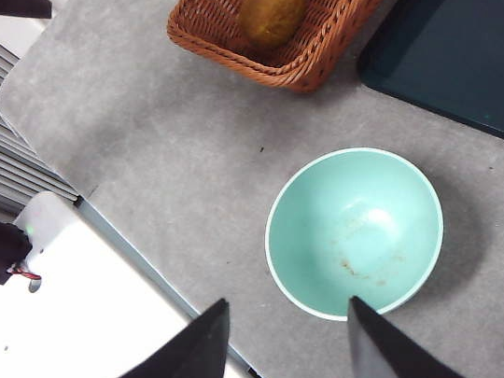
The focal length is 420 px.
Is the arm lined up on the golden oval fruit at pixel 272,12, give or take 4.7 cm? Return a boolean. False
What distance is the golden oval fruit at pixel 272,12 from the camera at? 38.6 cm
